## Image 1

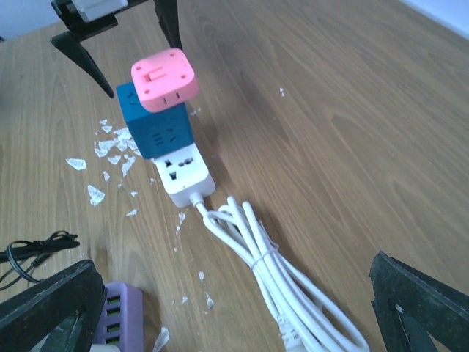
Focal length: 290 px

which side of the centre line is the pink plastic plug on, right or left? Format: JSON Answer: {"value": "left"}
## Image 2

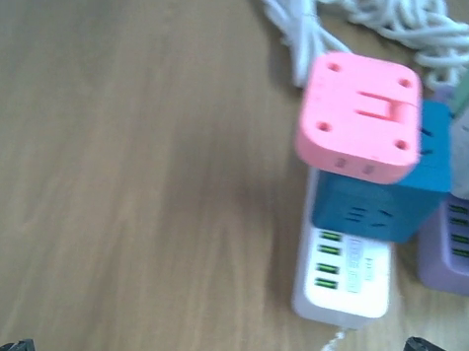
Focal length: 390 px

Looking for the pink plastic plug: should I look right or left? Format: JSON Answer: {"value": "right"}
